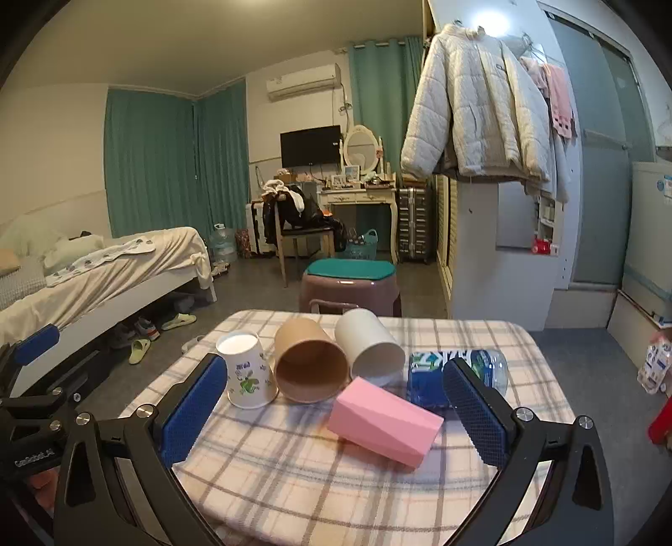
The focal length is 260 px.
At what distance from the camera does the spot at (120,202) appear in feet? Round it. Number only.
7
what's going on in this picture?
a few cups and a plastic bottle sit on a plaid-covered table between gripper jaws, with a bed, a desk and hanging clothes in the room behind.
I want the depth gap: how far behind the pink cup at (384,420) is the spot at (316,254) in feet? Round it. Number only.
9
Estimate depth: the spot at (182,265). I need it in feet. Round it. Number only.
5
The spot at (273,289) further away than the blue-labelled bottle at (428,381)?
Yes.
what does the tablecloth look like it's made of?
woven fabric, maybe cotton
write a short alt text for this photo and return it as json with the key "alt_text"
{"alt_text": "gripper jaws in front of a small table with cups and a bottle in a lived-in bedroom"}
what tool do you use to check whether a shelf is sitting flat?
a spirit level
